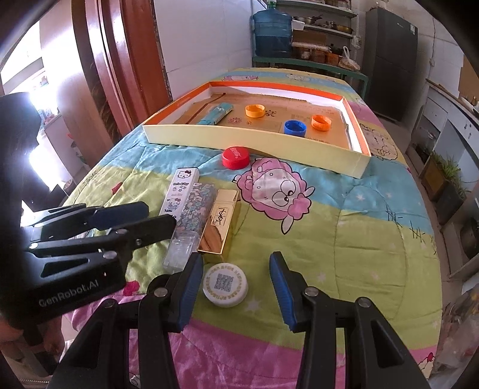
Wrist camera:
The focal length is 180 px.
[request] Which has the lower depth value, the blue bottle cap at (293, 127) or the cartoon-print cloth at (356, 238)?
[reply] The nearer one is the cartoon-print cloth.
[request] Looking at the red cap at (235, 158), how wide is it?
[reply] Just about 2.9 centimetres.
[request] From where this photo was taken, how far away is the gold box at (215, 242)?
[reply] I'd say 12.6 centimetres.
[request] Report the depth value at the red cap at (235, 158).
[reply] Roughly 18.9 centimetres.
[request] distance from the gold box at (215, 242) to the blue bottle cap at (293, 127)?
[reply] 19.7 centimetres
